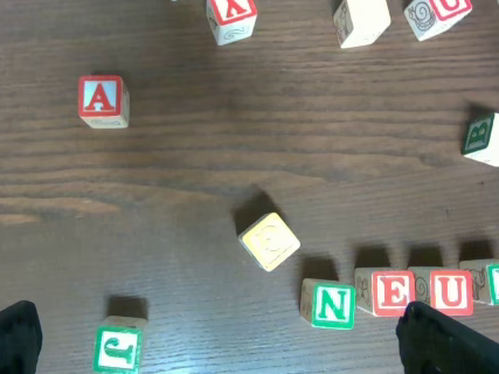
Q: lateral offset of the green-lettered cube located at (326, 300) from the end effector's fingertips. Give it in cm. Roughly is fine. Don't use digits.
right: eight centimetres
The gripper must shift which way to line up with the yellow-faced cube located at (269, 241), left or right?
right
